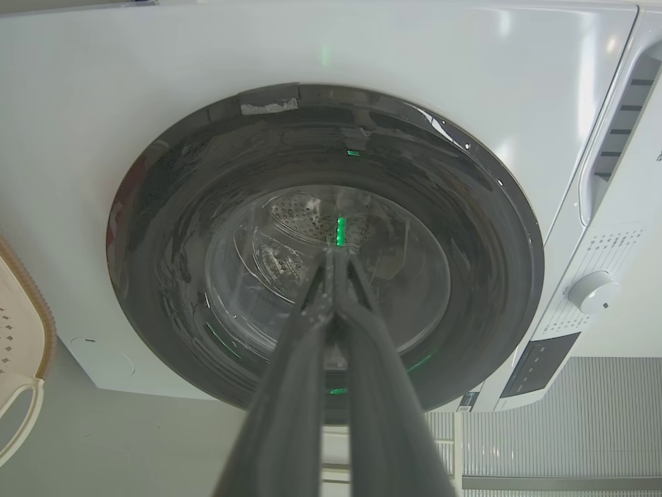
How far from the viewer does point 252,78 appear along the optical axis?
284mm

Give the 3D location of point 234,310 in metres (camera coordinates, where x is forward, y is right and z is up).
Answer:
(0.462, -0.131, -0.083)

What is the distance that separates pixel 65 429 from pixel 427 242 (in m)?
0.683

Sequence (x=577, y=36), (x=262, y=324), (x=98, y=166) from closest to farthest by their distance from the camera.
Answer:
(x=577, y=36)
(x=98, y=166)
(x=262, y=324)

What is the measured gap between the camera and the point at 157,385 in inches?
24.41

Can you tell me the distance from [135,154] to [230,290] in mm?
193

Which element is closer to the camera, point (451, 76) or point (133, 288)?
point (451, 76)

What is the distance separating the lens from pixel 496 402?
62.8 cm

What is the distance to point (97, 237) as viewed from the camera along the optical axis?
16.80 inches

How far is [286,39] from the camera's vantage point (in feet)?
0.861

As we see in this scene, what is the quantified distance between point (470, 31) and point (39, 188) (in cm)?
48.0

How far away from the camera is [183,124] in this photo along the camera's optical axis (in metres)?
0.296

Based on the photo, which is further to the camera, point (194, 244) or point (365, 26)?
point (194, 244)

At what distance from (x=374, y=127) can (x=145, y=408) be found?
83.1cm

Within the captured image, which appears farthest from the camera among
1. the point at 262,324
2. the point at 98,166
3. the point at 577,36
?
the point at 262,324

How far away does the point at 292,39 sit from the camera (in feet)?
0.859

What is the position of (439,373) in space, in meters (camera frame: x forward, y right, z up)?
(0.453, 0.146, -0.167)

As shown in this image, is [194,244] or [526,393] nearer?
[194,244]

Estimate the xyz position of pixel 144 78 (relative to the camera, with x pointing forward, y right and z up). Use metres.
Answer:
(0.300, -0.168, 0.153)

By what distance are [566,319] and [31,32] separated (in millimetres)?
702

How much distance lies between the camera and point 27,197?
40.3 cm

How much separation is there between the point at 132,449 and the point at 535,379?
32.72 inches

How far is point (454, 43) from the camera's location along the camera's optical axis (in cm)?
24.7
